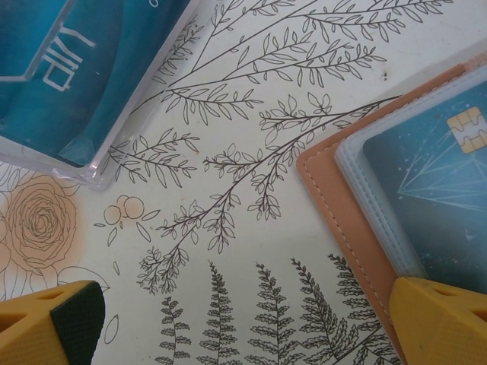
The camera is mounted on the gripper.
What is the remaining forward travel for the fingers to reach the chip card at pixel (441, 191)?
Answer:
0.8 cm
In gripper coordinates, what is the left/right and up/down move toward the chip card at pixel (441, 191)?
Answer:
Right: 5.7 cm, up: 3.2 cm
